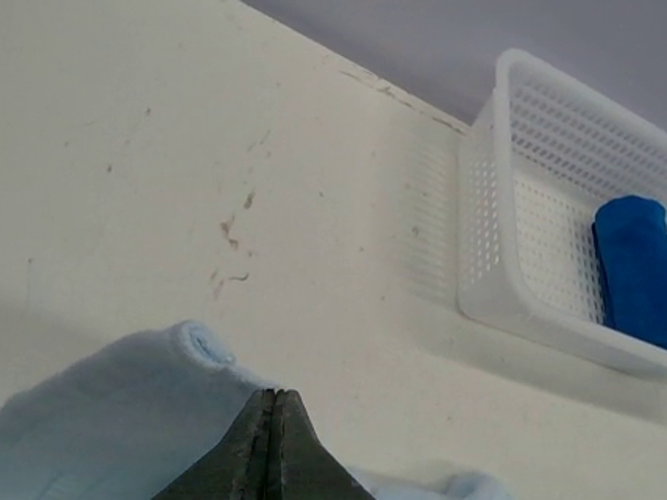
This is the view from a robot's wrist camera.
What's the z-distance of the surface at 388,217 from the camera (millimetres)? about 550 mm
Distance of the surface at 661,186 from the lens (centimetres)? about 69.2 cm
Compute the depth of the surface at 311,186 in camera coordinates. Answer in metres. about 0.519 m
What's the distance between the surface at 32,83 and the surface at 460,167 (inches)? about 15.3 in
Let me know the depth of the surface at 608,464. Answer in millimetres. about 565 mm
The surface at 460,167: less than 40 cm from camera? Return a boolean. false
